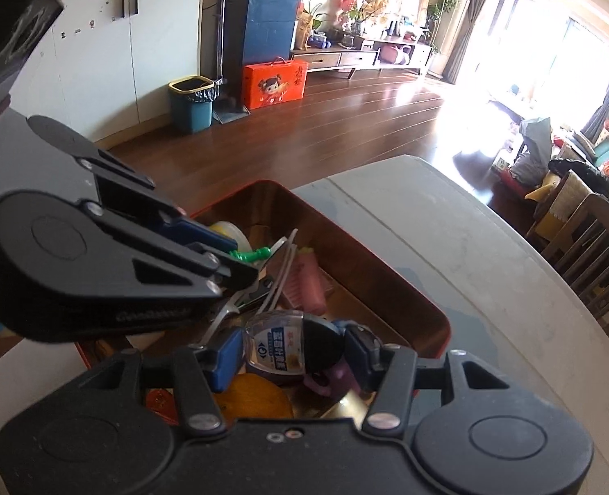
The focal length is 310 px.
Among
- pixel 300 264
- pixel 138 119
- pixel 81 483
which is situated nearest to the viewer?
pixel 81 483

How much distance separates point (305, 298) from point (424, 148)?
7.239ft

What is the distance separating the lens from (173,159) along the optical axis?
4.809 ft

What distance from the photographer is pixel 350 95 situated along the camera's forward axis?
2.400 meters

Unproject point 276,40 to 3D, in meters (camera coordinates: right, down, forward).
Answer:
(-0.175, -1.405, 1.721)

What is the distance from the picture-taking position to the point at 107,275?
70 mm

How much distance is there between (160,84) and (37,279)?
71.53 inches

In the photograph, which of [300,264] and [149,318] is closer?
[149,318]

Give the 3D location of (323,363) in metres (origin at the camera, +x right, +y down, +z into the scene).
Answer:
(0.009, 0.054, 0.136)

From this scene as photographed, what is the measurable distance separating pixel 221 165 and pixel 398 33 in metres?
2.862

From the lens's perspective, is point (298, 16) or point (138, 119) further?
point (298, 16)

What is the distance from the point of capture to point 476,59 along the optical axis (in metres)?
3.205

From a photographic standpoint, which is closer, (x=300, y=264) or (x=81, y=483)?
(x=81, y=483)

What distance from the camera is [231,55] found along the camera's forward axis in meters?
1.658

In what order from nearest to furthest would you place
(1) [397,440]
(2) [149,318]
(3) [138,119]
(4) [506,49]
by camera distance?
(1) [397,440], (2) [149,318], (3) [138,119], (4) [506,49]

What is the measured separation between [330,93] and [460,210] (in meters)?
2.334

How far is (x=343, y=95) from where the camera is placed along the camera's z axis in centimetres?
237.2

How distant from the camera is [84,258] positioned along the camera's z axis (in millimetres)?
67

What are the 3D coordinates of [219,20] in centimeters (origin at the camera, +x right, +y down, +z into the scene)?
(-50.4, -140.7, 144.5)

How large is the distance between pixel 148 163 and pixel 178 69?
591 millimetres

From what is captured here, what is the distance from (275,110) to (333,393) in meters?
2.088

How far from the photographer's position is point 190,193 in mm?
1328

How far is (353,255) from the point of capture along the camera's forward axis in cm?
22.6
